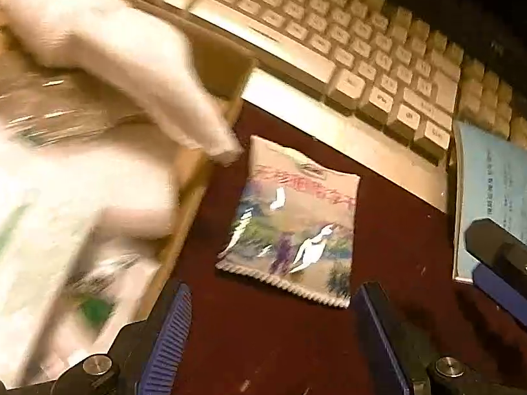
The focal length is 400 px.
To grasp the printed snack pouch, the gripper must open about 6.5 cm.
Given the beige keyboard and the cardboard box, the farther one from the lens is the beige keyboard.
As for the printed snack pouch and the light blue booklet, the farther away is the light blue booklet.
